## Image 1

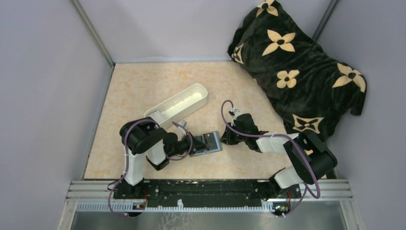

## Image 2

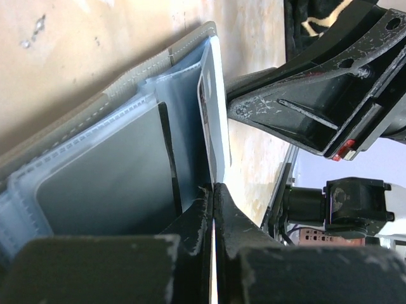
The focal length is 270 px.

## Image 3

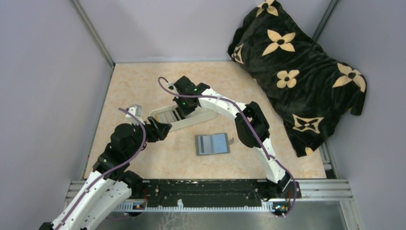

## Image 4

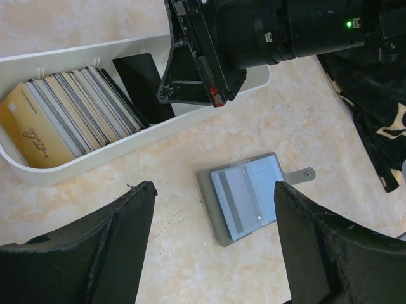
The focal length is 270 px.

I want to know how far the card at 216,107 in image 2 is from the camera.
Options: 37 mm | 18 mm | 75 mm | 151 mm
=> 151 mm
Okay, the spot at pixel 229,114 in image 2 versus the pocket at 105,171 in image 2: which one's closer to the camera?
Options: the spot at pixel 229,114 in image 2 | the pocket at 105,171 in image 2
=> the pocket at 105,171 in image 2
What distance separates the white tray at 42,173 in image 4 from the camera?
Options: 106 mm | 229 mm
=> 229 mm
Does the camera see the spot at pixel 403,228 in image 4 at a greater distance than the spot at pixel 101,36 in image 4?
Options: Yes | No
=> Yes
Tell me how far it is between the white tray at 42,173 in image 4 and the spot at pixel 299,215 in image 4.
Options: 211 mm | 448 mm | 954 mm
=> 211 mm
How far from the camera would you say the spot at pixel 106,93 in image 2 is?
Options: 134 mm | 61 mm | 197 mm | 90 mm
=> 90 mm
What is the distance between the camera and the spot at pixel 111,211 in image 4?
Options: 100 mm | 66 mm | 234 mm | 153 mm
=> 100 mm
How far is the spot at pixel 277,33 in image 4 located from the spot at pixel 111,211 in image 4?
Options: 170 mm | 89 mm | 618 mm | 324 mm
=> 170 mm
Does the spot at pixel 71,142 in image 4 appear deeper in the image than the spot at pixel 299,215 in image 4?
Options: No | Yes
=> Yes
